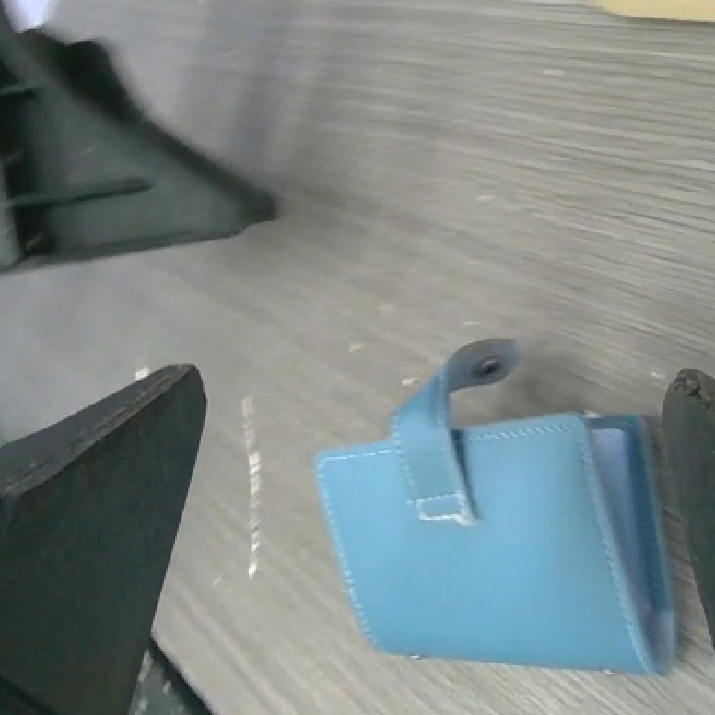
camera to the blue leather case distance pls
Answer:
22.7 centimeters
